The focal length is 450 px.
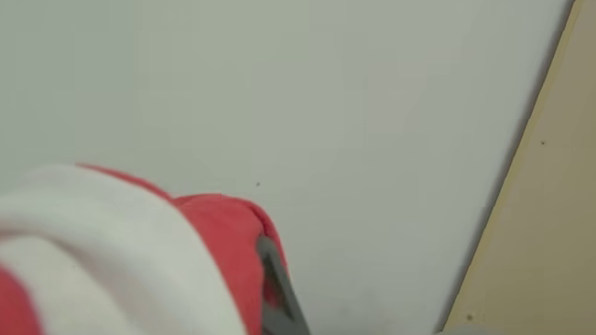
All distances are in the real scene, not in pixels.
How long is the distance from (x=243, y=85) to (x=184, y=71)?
0.247ft

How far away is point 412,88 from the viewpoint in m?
0.709

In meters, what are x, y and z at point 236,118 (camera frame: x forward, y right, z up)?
(0.529, -0.073, 0.057)

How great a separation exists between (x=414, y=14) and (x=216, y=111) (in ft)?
1.079

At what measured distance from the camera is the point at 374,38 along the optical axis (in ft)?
2.082

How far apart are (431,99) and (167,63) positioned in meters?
0.438

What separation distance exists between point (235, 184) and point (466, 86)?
17.20 inches

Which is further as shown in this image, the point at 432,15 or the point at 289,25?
the point at 432,15

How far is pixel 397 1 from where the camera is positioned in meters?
0.636

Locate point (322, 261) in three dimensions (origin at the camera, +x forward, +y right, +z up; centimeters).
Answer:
(69.9, 3.7, -14.8)

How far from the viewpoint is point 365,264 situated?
29.85 inches

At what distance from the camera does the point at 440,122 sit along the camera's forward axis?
2.485ft

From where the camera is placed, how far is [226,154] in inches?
21.01

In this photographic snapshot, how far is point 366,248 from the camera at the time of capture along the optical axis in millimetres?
745

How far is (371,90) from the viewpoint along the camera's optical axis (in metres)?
0.659

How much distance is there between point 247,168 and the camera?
0.560 m

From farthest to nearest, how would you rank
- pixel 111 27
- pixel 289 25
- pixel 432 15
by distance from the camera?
1. pixel 432 15
2. pixel 289 25
3. pixel 111 27

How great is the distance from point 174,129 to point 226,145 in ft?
0.234

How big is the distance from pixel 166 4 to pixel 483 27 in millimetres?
524

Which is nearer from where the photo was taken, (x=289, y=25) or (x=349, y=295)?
(x=289, y=25)

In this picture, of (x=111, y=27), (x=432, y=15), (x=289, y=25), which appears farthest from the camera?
(x=432, y=15)

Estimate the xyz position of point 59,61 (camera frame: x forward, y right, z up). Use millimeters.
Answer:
(389, -212, 95)
